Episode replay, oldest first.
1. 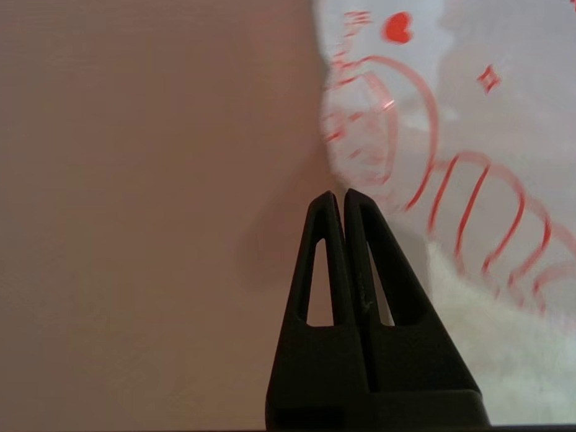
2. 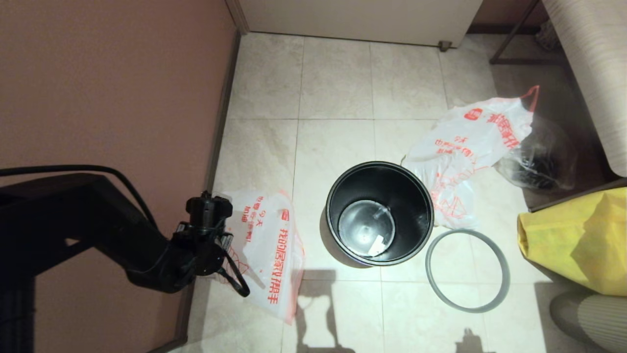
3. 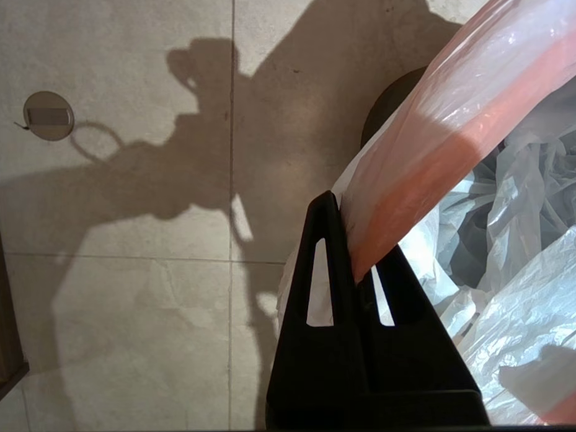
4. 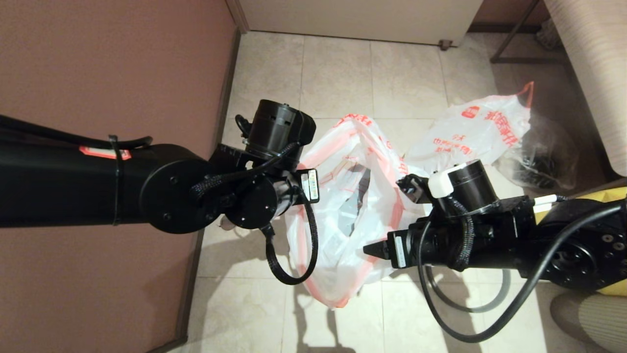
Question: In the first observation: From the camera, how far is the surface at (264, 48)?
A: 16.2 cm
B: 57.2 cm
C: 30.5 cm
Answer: C: 30.5 cm

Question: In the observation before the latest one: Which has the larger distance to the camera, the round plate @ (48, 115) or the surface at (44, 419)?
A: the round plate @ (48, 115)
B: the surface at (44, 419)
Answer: B: the surface at (44, 419)

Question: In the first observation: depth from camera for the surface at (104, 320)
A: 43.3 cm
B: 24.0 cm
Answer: B: 24.0 cm

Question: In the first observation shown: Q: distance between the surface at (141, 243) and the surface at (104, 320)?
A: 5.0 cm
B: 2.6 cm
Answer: A: 5.0 cm

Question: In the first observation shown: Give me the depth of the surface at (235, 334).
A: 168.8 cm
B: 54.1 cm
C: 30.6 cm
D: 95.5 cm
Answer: C: 30.6 cm

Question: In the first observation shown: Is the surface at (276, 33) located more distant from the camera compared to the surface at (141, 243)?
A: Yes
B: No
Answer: A: Yes

